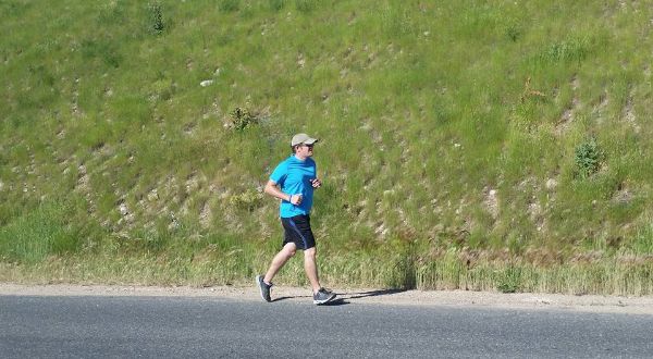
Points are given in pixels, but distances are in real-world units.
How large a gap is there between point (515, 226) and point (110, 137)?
8.47 meters

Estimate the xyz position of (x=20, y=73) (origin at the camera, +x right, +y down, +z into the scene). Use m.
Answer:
(-7.11, -2.46, 19.50)

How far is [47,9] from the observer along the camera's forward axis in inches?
894

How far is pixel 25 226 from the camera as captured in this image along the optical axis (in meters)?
14.3

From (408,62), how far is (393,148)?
9.00 feet

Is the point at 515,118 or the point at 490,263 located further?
the point at 515,118

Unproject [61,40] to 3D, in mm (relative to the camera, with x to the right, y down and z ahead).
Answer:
(-6498, -3402, 20609)

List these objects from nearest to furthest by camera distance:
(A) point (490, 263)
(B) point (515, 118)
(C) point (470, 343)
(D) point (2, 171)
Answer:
1. (C) point (470, 343)
2. (A) point (490, 263)
3. (B) point (515, 118)
4. (D) point (2, 171)

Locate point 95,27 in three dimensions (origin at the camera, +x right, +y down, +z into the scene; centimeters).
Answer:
(-577, -379, 2098)

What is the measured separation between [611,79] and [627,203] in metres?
3.01

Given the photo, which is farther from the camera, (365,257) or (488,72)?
(488,72)

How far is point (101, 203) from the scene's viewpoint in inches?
581

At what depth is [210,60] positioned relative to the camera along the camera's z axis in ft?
59.5

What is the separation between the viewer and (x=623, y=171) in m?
12.0

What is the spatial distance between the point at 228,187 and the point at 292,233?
555cm

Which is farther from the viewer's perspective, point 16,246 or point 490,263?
point 16,246

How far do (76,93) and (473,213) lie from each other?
398 inches

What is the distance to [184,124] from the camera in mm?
16281

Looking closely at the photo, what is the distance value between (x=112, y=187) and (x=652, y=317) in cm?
1013

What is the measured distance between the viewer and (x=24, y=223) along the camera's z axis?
14.5 metres

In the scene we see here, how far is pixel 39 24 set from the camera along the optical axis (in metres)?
21.7

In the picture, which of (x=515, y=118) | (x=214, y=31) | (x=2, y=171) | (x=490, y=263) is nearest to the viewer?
(x=490, y=263)

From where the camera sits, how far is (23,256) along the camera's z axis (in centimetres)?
1311
